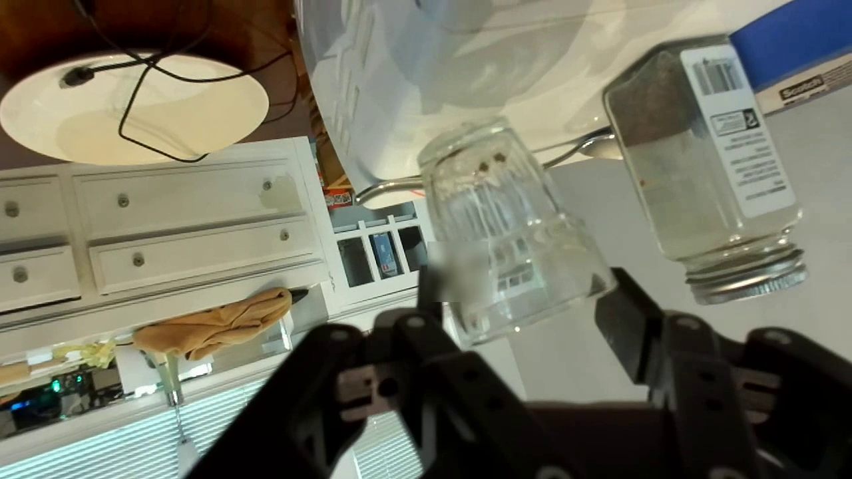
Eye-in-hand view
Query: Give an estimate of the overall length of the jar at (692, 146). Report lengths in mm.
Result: 105
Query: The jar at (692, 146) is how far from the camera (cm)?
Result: 19.0
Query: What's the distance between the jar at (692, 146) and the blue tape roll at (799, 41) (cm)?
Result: 6.0
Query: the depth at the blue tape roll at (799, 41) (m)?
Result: 0.192
